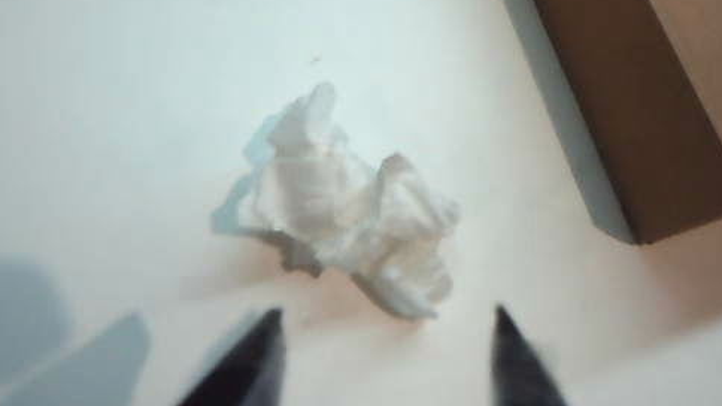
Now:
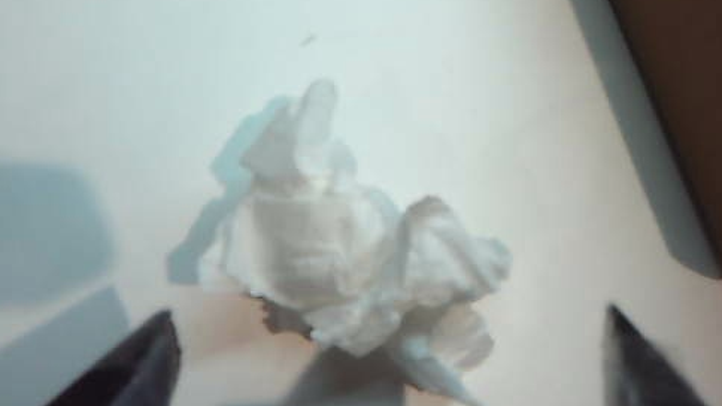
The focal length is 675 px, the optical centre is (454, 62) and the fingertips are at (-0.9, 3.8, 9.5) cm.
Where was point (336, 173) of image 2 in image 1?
[334, 142]
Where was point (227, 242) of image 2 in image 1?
[257, 190]
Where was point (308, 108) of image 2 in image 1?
[314, 100]
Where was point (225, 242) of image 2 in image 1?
[256, 191]
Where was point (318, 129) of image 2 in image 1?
[322, 114]
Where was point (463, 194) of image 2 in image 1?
[430, 171]
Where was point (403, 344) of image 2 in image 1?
[382, 271]
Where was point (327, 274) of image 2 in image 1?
[327, 210]
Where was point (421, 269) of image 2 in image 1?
[393, 208]
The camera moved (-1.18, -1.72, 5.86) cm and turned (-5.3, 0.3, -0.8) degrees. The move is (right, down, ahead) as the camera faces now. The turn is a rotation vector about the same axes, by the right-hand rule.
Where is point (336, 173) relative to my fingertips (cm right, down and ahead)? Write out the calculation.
In image 1: (334, 142)
Lens distortion: small
With the camera's turn undone = (334, 142) rotated by (5.3, -0.3, 0.8) degrees = (330, 78)
Shift in y = 78 − 173 = -95 px
Pixels from centre = 78 − 62 = 16 px
Depth = (focal length × move down − pixels from centre × move ahead) ÷ shift = (675 × (-1.72) − 16 × 5.86) ÷ (-95) = (-1161 − 93.76) ÷ (-95) = -1254.76 ÷ (-95) = 13.2 cm
Right of the camera = (x − centre x) × depth ÷ focal length = (336 − 454) × 13.2 ÷ 675 = -2.3 cm
Down from the camera = (y − centre y) × depth ÷ focal length = (173 − 62) × 13.2 ÷ 675 = 2.2 cm
Offset = (right, down, depth) − fingertips = (-2.3, 2.2, 13.2) − (-0.9, 3.8, 9.5) = (-1.4, -1.6, 3.7) cm
Between the fingers? no
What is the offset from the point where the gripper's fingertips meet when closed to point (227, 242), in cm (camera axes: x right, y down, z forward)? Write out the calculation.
In image 1: (257, 190)
Lens distortion: small
With the camera's turn undone = (257, 190) rotated by (5.3, -0.3, 0.8) degrees = (254, 124)
Shift in y = 124 − 242 = -118 px
Pixels from centre = 124 − 62 = 62 px
Depth = (focal length × move down − pixels from centre × move ahead) ÷ shift = (675 × (-1.72) − 62 × 5.86) ÷ (-118) = (-1161 − 363.32) ÷ (-118) = -1524.32 ÷ (-118) = 12.9 cm
Right of the camera = (x − centre x) × depth ÷ focal length = (227 − 454) × 12.9 ÷ 675 = -4.3 cm
Down from the camera = (y − centre y) × depth ÷ focal length = (242 − 62) × 12.9 ÷ 675 = 3.4 cm
Offset = (right, down, depth) − fingertips = (-4.3, 3.4, 12.9) − (-0.9, 3.8, 9.5) = (-3.4, -0.4, 3.4) cm
Between the fingers? no
